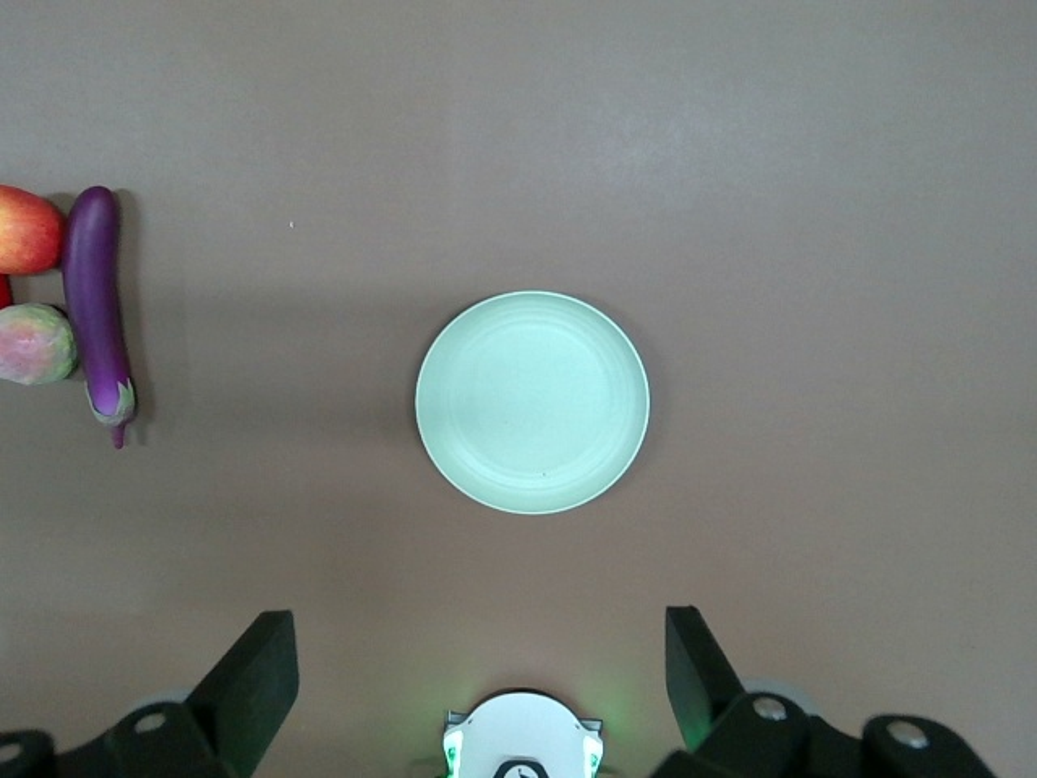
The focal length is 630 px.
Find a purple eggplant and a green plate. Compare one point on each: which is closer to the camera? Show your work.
Purple eggplant: pixel (91, 235), depth ≈ 56.3 cm
Green plate: pixel (530, 404), depth ≈ 62.2 cm
Compare the depths: 56.3 < 62.2
Closer to the camera: purple eggplant
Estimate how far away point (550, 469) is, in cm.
63.9
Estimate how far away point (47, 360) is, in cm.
58.4
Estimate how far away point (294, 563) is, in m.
0.69
